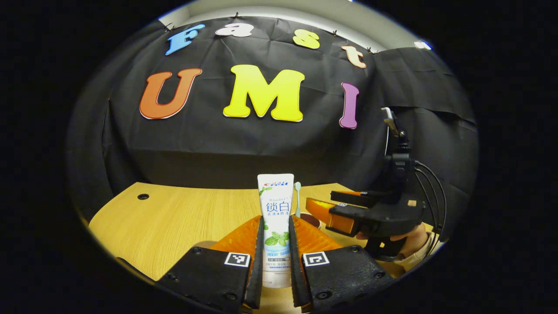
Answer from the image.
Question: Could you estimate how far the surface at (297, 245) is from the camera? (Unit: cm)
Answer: 8.3 cm

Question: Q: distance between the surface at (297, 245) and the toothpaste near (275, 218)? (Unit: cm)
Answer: 4.8 cm

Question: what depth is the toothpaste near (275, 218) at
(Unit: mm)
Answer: 129 mm

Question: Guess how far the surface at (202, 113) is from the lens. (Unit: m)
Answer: 0.467 m

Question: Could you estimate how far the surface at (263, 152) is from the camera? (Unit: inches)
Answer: 22.6 in

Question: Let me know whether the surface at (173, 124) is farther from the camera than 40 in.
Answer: nope

